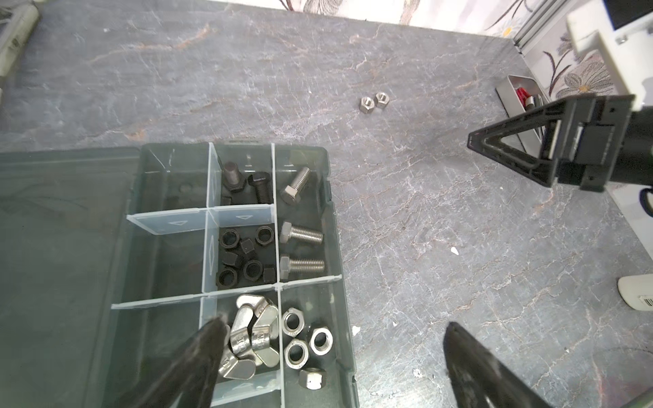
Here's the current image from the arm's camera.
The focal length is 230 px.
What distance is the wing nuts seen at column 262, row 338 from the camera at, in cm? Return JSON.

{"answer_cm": 21.9}

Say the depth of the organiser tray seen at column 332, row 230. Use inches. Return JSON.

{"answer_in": 10.1}

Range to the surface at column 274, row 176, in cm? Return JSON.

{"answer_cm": 24.5}

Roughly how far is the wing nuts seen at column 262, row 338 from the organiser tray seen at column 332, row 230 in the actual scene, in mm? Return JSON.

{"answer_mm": 120}

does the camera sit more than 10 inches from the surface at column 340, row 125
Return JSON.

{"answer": true}

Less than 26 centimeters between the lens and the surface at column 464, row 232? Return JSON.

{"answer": false}

